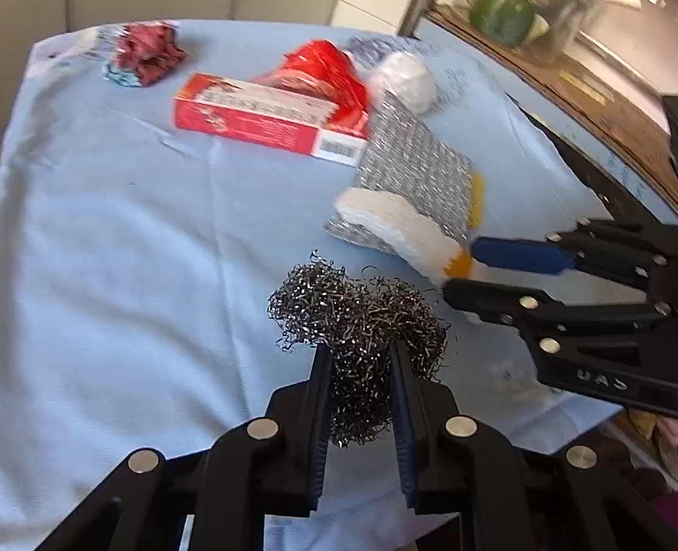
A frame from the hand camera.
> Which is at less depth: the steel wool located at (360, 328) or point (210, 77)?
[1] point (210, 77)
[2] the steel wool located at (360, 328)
[2]
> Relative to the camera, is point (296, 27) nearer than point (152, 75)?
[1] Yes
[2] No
[2]
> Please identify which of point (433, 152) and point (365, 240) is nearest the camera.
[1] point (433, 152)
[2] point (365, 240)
[2]
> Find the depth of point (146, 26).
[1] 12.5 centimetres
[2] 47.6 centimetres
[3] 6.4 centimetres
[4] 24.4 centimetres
[4]
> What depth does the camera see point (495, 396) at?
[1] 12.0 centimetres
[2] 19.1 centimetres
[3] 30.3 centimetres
[2]
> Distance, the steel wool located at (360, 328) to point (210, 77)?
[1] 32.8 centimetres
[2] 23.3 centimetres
[2]
